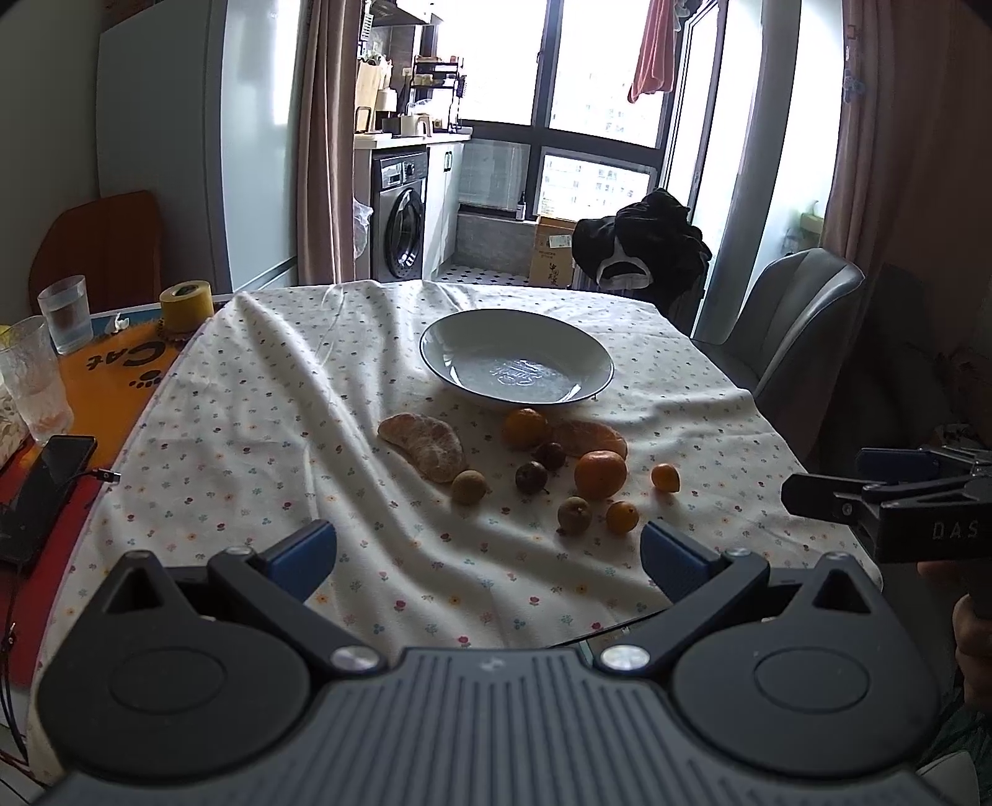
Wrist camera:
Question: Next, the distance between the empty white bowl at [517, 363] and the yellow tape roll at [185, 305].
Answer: Estimated: 46 cm.

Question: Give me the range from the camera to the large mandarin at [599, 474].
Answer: Roughly 36 cm.

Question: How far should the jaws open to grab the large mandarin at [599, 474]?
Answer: About 5 cm, judging by the image.

